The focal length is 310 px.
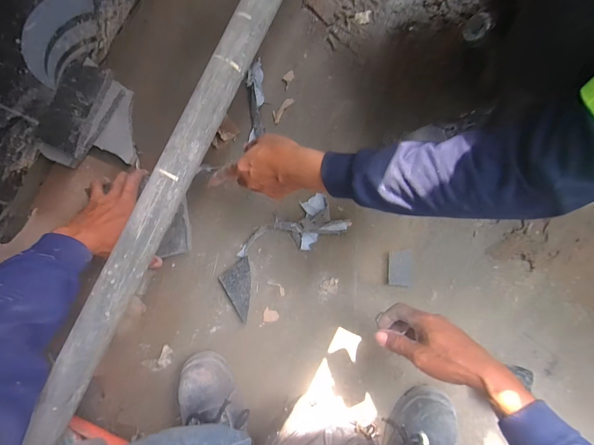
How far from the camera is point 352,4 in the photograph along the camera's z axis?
65.7 centimetres

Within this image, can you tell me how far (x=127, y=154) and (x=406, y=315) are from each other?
0.59 metres

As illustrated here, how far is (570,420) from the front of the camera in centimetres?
62.4

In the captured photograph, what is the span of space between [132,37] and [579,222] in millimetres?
993

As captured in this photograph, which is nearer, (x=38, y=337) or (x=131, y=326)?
(x=38, y=337)

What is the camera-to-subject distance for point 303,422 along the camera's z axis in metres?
0.57

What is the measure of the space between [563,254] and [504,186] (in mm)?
483

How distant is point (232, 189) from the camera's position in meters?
0.61

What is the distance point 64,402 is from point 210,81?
1.456ft

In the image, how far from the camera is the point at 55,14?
523 mm

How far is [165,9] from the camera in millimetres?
683

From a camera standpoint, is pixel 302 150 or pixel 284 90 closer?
pixel 302 150

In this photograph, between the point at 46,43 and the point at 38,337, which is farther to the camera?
the point at 46,43

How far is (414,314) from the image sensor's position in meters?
0.43

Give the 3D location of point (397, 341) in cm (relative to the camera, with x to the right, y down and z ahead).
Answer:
(14.0, 16.6, 42.4)

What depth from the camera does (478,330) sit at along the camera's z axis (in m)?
0.60

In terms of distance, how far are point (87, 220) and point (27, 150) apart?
263 mm

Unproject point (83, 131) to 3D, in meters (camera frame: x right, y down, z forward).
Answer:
(-0.408, -0.173, 0.586)

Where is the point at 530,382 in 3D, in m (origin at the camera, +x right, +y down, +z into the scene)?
(0.421, 0.291, 0.548)

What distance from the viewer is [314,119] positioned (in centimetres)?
63.1

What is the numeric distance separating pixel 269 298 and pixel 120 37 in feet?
2.06
